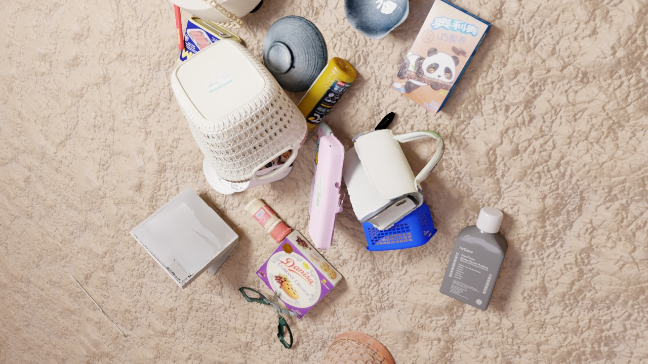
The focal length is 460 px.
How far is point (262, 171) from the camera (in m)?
0.846
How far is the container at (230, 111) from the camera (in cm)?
80.0
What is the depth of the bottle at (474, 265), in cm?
78.6
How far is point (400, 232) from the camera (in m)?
0.785
